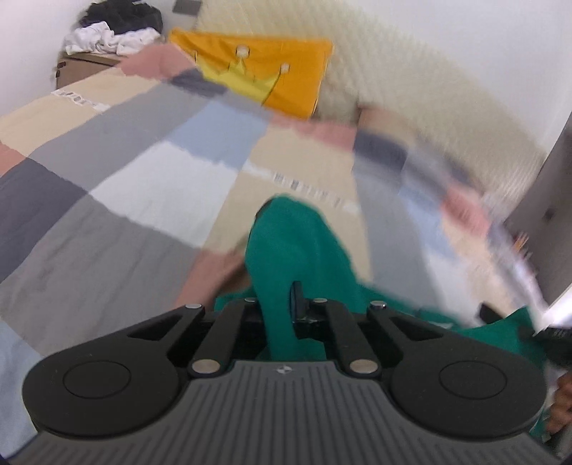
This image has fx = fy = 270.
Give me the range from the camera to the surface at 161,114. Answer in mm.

approx. 484 millimetres

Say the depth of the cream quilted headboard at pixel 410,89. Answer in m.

approx. 0.895 metres

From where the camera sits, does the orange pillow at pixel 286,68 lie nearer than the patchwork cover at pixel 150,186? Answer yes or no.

no

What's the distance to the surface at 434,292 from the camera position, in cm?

approx. 42.1 centimetres

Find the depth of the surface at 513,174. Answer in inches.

approx. 37.6 inches

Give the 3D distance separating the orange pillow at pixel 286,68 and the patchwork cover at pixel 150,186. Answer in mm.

approx. 697 millimetres

